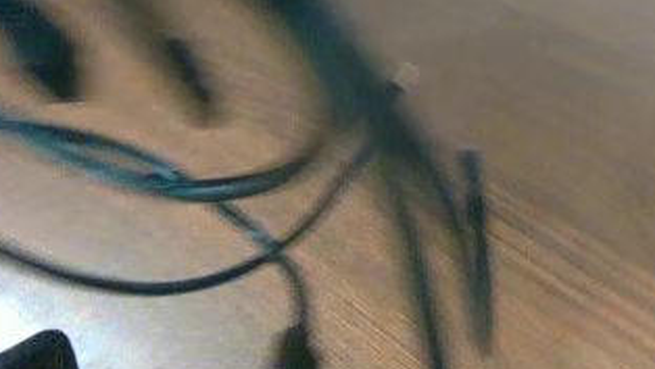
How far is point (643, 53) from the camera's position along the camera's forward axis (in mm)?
408

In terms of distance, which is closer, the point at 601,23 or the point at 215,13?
the point at 601,23

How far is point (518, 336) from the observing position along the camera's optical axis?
35.0 cm

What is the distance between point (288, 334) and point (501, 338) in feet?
0.396

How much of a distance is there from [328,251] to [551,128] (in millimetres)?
156

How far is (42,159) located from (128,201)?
0.098m

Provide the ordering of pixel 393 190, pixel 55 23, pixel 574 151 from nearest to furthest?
1. pixel 574 151
2. pixel 393 190
3. pixel 55 23

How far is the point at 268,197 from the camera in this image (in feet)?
1.485

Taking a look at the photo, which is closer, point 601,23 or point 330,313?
point 330,313

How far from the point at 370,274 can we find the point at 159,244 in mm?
149

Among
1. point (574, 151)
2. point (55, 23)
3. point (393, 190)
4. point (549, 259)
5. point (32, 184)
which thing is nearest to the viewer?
point (549, 259)

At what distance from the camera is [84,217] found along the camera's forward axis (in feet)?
1.631

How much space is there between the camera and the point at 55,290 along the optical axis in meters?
0.473

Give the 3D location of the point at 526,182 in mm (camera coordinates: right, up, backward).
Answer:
(119, 1, -392)

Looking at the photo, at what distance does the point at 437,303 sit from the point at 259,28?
0.904 ft

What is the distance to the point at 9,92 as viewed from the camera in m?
0.601

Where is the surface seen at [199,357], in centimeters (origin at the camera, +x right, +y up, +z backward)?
(-7.2, -9.9, -41.0)

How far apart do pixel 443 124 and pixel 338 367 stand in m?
0.164

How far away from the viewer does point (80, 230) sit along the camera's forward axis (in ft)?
1.617

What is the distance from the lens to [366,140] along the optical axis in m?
0.448

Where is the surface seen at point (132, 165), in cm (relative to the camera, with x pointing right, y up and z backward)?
(-13.8, 1.5, -50.8)

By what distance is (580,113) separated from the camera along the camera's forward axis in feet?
1.321

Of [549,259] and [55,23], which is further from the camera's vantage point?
[55,23]
